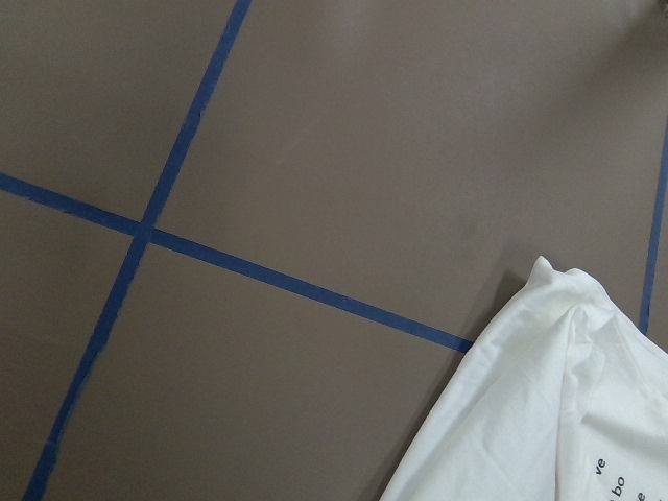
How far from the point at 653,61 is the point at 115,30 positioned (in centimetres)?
47.4

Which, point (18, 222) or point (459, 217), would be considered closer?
point (18, 222)

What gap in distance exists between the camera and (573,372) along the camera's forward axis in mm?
360

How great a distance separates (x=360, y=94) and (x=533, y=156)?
0.15 meters

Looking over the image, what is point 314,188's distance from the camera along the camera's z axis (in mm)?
348

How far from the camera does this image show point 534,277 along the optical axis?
374 mm

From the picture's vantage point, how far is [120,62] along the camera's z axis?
32.7 cm

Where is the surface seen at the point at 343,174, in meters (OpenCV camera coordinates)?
(0.007, -0.058, 0.356)

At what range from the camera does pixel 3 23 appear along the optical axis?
1.023ft

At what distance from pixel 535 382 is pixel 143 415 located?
26.0 centimetres

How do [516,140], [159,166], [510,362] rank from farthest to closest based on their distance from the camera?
[516,140] → [510,362] → [159,166]

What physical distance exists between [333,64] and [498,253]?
0.19m

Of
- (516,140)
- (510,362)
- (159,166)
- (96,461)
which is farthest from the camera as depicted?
(516,140)

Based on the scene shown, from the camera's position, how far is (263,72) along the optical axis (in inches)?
13.87

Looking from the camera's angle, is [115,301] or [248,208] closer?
[115,301]

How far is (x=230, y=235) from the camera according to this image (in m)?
0.33

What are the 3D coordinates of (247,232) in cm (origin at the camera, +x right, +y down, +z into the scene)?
(-5.9, -1.4, 33.0)

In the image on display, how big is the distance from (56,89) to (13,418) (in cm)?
20.5

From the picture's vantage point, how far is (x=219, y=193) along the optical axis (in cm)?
33.0

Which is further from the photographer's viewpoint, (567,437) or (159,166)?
(567,437)

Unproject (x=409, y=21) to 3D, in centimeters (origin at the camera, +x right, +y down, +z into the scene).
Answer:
(6.1, -18.8, 39.4)

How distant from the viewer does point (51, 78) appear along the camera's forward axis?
1.029 ft

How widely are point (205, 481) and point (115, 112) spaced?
0.24 meters
